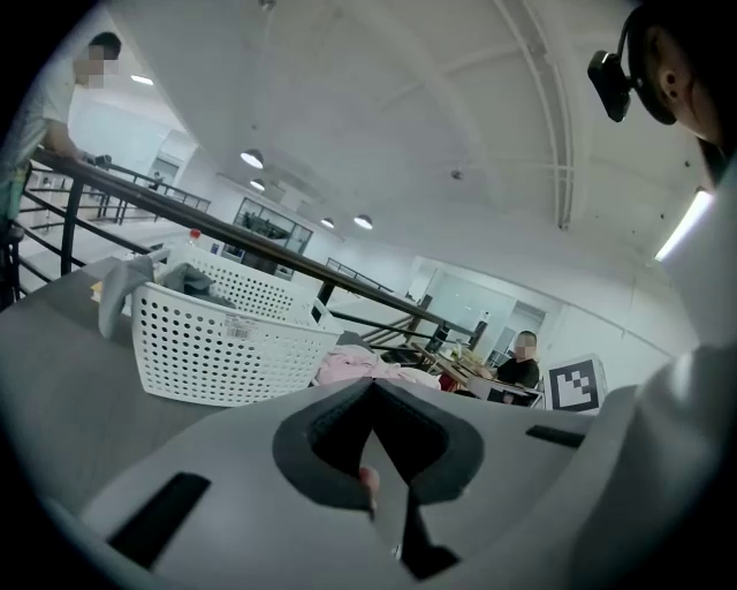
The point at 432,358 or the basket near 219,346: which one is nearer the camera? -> basket near 219,346
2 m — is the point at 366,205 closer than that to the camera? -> Nope.
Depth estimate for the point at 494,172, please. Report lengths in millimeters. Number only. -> 2258
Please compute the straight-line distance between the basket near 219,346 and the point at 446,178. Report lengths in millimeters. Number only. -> 4052
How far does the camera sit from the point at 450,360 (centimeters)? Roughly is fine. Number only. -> 143
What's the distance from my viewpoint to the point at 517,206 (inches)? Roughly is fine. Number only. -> 102
